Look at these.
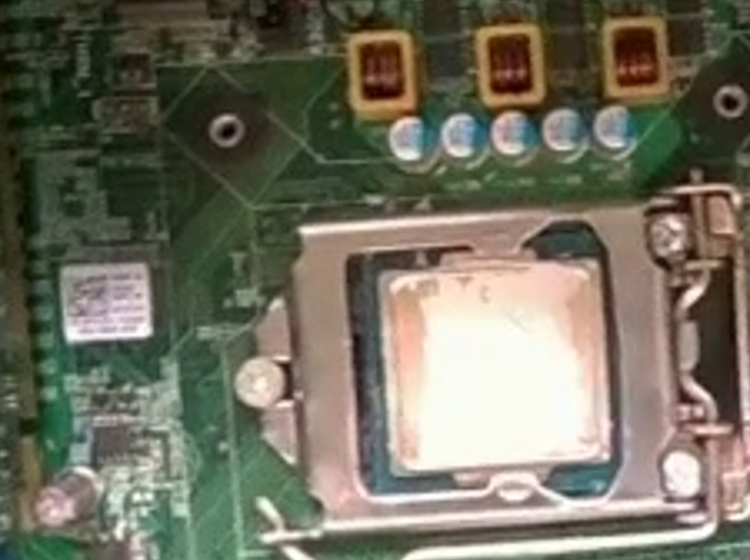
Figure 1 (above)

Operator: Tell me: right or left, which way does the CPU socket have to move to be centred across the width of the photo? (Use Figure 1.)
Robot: Left.
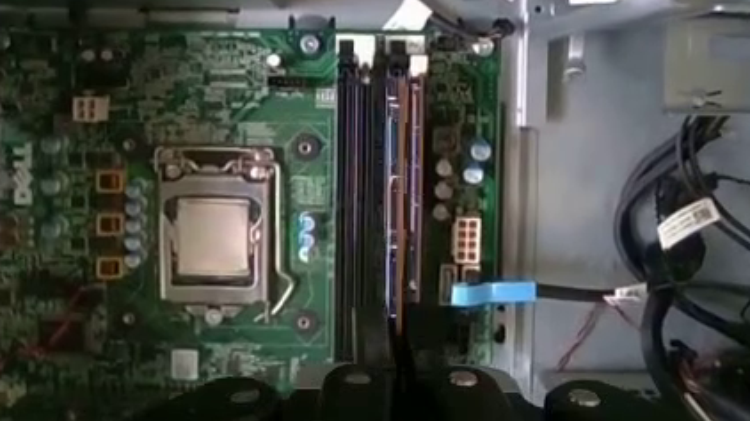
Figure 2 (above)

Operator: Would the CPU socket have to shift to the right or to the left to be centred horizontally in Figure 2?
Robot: Right.
